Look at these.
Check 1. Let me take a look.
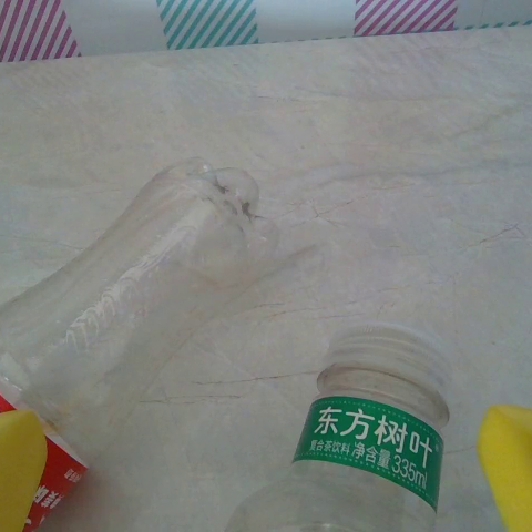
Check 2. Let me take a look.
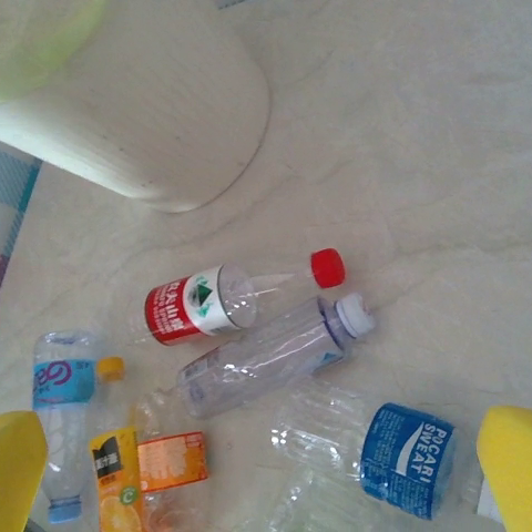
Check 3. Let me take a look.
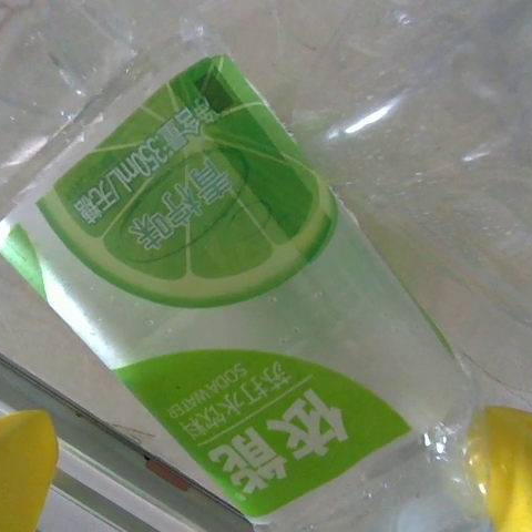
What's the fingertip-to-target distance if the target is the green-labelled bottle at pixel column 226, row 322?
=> 3.3 cm
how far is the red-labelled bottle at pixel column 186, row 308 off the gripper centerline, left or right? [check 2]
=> left: 6.3 cm
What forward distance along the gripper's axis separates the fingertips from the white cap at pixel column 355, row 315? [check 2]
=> 21.4 cm
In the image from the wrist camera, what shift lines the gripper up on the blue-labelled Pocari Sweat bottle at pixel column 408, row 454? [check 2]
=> right: 9.3 cm / down: 14.7 cm
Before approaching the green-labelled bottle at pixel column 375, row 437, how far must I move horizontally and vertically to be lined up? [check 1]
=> right: 3.0 cm / down: 1.6 cm
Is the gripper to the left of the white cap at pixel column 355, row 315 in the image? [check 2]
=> yep
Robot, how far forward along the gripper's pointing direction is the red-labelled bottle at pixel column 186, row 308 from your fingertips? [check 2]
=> 27.2 cm
